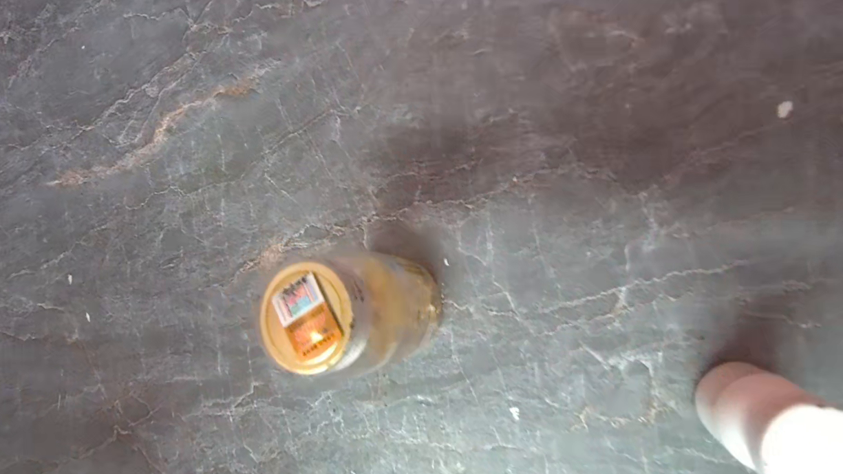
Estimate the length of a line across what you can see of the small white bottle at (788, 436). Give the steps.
Physical size ≈ 2.9 cm
Edge pixels: (757, 473), (820, 399)
Size in pixels = √((820 − 757)² + (473 − 399)²) = 97 px
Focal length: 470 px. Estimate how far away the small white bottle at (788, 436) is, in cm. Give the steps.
Distance from the camera = focal length × physical size / size in pixels = 470 × 2.9 / 97 = 14.1 cm
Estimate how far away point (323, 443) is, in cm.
26.2
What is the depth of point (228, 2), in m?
0.293
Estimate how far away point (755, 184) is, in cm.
21.3
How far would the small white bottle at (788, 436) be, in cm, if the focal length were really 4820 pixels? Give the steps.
Distance from the camera = focal length × physical size / size in pixels = 4820 × 2.9 / 97 = 144.1 cm
